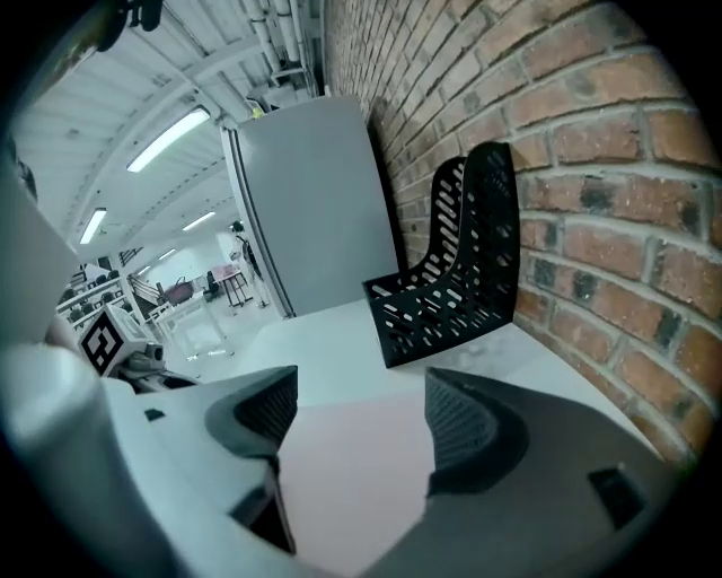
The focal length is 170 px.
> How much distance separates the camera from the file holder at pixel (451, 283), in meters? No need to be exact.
Around 0.22 m.
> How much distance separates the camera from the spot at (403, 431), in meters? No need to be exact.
Around 0.17 m.
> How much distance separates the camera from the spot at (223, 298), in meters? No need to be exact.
Around 4.05 m.
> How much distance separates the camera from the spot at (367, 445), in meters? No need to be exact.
Around 0.16 m.
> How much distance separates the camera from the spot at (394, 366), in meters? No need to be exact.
Around 0.26 m.
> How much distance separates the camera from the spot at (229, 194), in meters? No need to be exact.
Around 3.22 m.
